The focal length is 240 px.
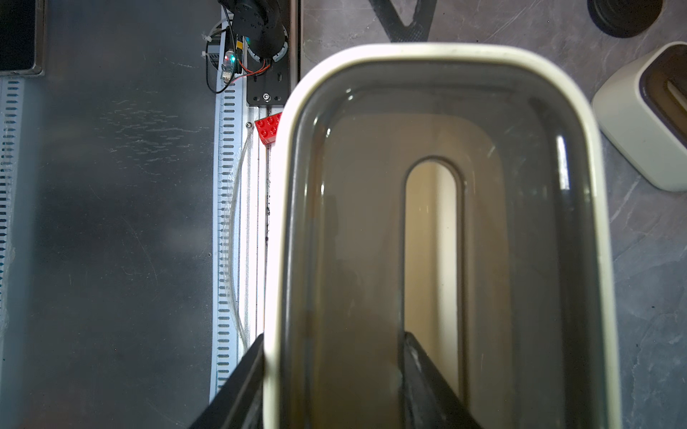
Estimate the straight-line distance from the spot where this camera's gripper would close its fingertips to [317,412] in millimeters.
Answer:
21

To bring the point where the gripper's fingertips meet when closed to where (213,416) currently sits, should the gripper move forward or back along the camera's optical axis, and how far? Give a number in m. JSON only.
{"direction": "back", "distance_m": 0.040}

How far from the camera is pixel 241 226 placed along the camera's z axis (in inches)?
15.55

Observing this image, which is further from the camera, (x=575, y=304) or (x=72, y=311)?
(x=72, y=311)

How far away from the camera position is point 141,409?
37.7cm

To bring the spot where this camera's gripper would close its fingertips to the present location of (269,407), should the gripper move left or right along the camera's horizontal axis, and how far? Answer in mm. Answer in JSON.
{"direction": "left", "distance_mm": 22}

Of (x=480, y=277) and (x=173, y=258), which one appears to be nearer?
(x=480, y=277)

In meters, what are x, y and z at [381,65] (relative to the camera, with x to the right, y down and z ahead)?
(0.017, -0.050, 0.090)

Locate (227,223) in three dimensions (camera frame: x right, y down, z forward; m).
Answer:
(-0.179, 0.022, 0.395)

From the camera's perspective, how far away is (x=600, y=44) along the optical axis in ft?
1.367

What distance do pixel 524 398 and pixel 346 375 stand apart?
68 millimetres

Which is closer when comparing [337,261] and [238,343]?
[337,261]

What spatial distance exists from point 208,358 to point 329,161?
424 millimetres

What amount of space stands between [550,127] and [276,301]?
11.9cm

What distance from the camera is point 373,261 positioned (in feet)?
0.307

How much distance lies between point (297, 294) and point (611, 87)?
0.574 meters

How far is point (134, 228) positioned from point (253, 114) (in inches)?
10.27

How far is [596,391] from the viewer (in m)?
0.084

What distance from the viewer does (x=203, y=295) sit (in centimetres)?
38.8

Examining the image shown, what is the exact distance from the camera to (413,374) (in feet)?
0.254

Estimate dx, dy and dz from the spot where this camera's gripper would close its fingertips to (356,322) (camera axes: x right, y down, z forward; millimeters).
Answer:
(7, -11, -4)

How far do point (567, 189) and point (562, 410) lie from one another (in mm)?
76

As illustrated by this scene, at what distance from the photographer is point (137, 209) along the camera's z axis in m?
0.395

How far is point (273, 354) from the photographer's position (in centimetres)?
8.1

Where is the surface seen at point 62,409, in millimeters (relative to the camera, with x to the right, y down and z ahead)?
(-430, 294, 377)
